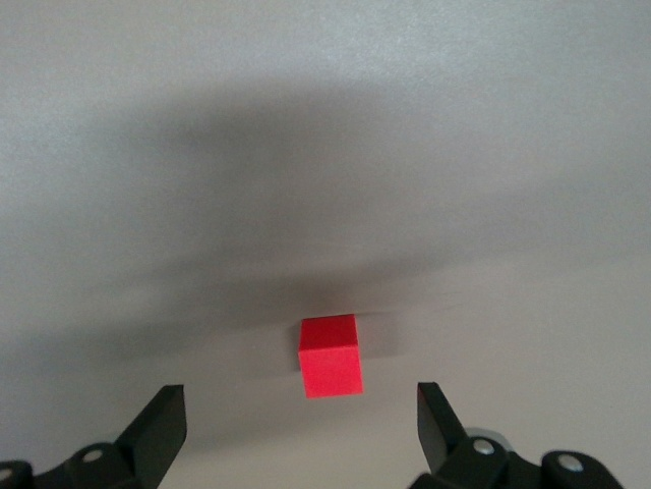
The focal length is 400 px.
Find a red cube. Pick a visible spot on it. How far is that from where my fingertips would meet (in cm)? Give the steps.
Where the fingertips would meet: at (301, 389), depth ≈ 16.4 cm
Red cube: at (329, 348), depth ≈ 22.9 cm
Forward = object depth - fingertip depth = 22.9 - 16.4 = 6.5 cm
Right of the fingertips ≈ 1.2 cm
Down from the fingertips ≈ 0.0 cm
Straight-line distance = √(forward² + right² + down²) = √(6.5² + 1.2² + 0.0²) = 6.6 cm
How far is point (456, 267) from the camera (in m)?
0.245
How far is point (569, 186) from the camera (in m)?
0.225
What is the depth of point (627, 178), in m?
0.223
